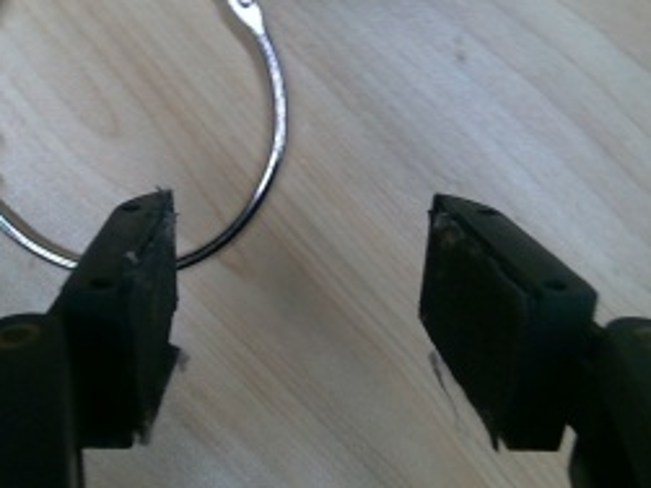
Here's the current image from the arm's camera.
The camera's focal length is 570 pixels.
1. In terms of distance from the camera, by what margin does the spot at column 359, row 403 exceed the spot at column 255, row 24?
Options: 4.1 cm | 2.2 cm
2.2 cm
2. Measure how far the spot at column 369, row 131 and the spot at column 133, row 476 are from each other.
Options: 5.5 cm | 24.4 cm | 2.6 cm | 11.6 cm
11.6 cm
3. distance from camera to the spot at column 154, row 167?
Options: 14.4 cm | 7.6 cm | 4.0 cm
14.4 cm
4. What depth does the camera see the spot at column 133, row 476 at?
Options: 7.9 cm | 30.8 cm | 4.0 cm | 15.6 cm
15.6 cm
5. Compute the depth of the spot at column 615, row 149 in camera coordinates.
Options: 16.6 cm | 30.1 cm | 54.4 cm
16.6 cm
